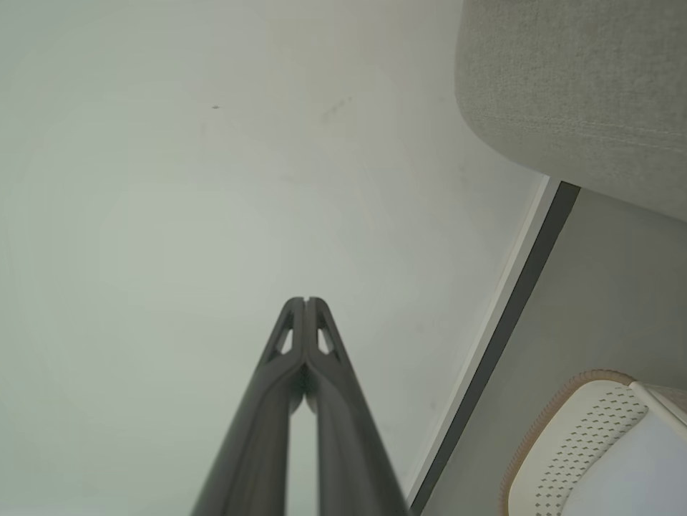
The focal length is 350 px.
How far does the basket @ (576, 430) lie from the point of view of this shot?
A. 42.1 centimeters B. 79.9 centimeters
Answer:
A
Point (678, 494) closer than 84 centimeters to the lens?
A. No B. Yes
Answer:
B
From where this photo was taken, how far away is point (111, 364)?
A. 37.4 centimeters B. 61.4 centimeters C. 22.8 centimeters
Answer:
B
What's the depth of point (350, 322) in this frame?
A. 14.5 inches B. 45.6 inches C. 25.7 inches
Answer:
C
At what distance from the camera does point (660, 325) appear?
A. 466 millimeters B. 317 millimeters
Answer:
A
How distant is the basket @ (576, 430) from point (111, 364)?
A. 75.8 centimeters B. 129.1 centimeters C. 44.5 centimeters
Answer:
A
